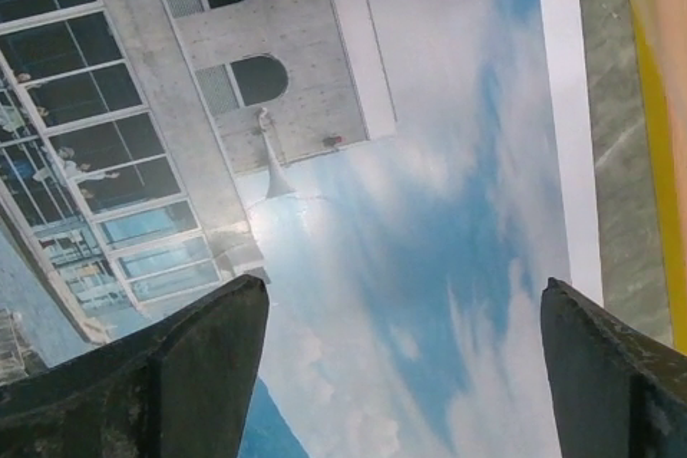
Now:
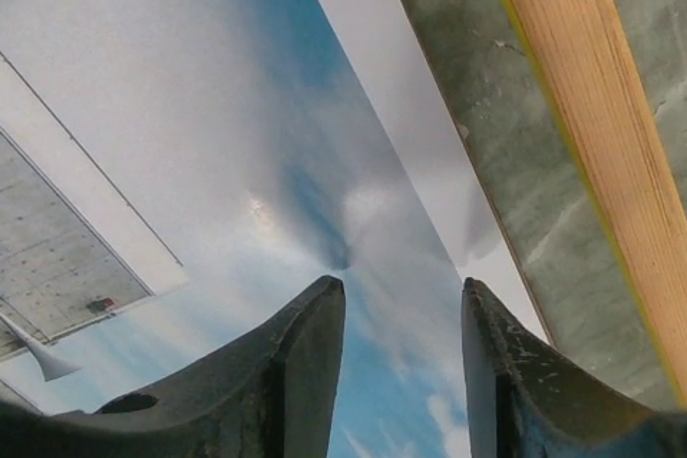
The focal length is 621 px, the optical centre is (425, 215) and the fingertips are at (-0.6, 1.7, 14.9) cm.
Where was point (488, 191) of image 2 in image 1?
[590, 109]
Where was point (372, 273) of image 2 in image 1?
[508, 149]
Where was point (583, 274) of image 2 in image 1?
[624, 182]
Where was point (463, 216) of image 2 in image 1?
[572, 121]
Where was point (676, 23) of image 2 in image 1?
out of view
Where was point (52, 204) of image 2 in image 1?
[338, 60]
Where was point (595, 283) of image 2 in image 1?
[631, 191]
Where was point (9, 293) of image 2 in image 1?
[278, 120]
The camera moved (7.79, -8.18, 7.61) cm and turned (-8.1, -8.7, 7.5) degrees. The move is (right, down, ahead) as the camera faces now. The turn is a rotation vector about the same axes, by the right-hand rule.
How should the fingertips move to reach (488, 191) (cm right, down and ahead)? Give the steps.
Same point in image 1: (590, 109)
Lens distortion: small
With the camera's turn undone = (590, 109) rotated by (8.1, 8.7, -7.5) degrees = (682, -22)
Parallax in y = -22 - 191 = -213 px
Pixels from centre = -22 - 215 = -237 px
Depth = (focal length × move down - pixels from centre × move ahead) / parallax = (621 × (-8.18) - (-237) × 7.61) / (-213) = (-5079.78 - (-1803.57)) / (-213) = -3276.21 / (-213) = 15.4 cm
Right of the camera = (x - centre x) × depth / focal length = (488 - 425) × 15.4 / 621 = 1.6 cm
Down from the camera = (y - centre y) × depth / focal length = (191 - 215) × 15.4 / 621 = -0.6 cm
From the fingertips = (right, down, depth) - fingertips = (1.6, -0.6, 15.4) - (-0.6, 1.7, 14.9) = (2.2, -2.3, 0.5) cm
Would closing now pinch that exact spot? no
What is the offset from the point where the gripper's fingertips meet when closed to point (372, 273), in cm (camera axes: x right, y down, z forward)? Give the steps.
Same point in image 1: (508, 149)
Lens distortion: small
With the camera's turn undone = (508, 149) rotated by (8.1, 8.7, -7.5) degrees = (594, 37)
Parallax in y = 37 - 273 = -236 px
Pixels from centre = 37 - 215 = -178 px
Depth = (focal length × move down - pixels from centre × move ahead) / parallax = (621 × (-8.18) - (-178) × 7.61) / (-236) = (-5079.78 - (-1354.58)) / (-236) = -3725.2 / (-236) = 15.8 cm
Right of the camera = (x - centre x) × depth / focal length = (372 - 425) × 15.8 / 621 = -1.3 cm
Down from the camera = (y - centre y) × depth / focal length = (273 - 215) × 15.8 / 621 = 1.5 cm
From the fingertips = (right, down, depth) - fingertips = (-1.3, 1.5, 15.8) - (-0.6, 1.7, 14.9) = (-0.7, -0.2, 0.9) cm
Would closing now pinch that exact spot? maybe
